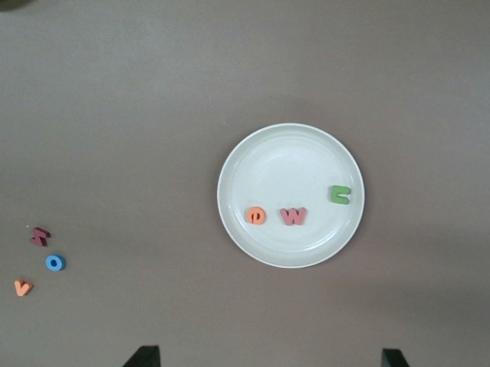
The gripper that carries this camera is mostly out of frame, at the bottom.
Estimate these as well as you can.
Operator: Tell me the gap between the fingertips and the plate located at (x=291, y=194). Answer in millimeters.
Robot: 374 mm.
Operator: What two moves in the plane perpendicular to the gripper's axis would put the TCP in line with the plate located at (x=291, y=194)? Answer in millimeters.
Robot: Right by 3 mm, then up by 53 mm.
